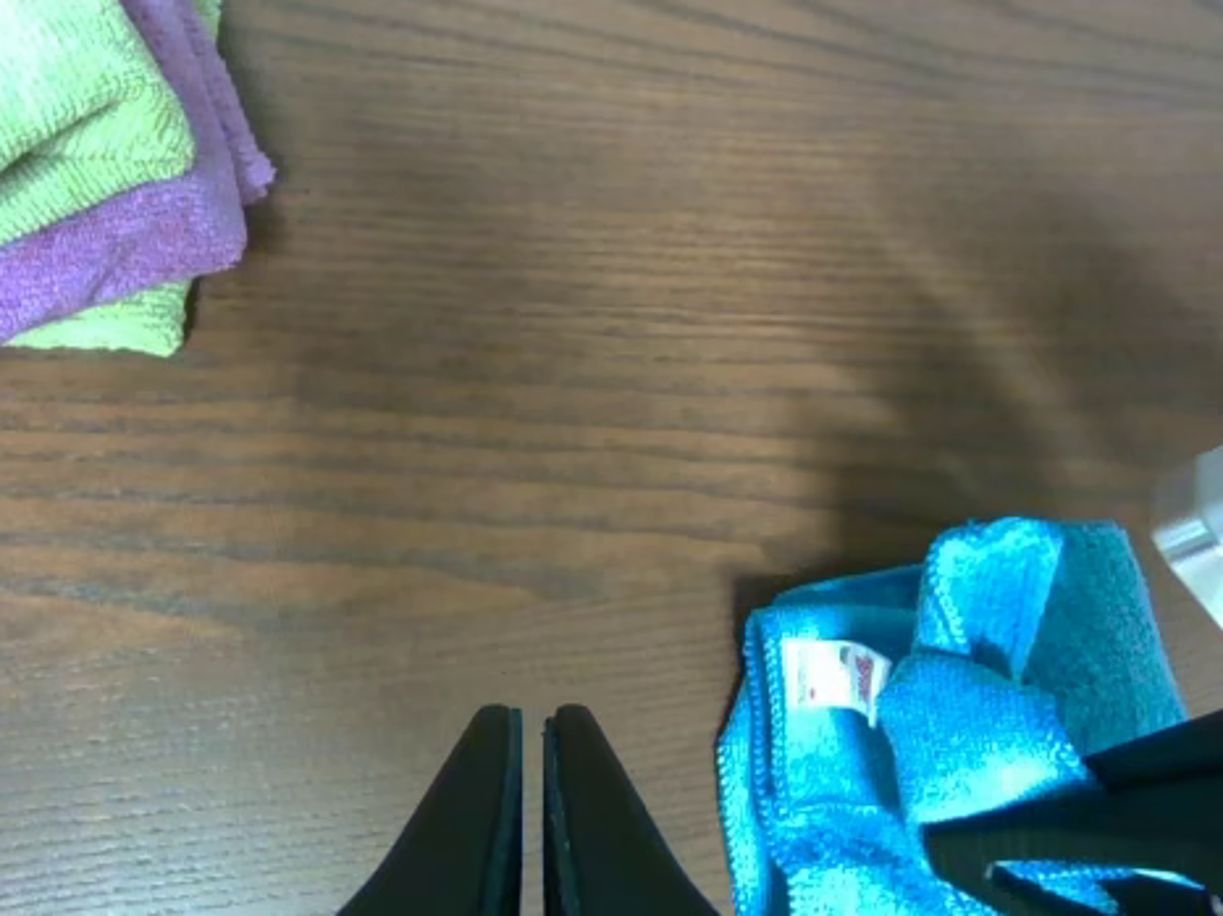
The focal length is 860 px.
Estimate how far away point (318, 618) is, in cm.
24.8
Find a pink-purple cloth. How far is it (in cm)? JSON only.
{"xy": [161, 234], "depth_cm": 20.3}
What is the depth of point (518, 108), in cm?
30.7
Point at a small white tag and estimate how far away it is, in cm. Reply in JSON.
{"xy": [830, 667], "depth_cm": 24.6}
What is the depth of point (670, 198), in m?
0.313
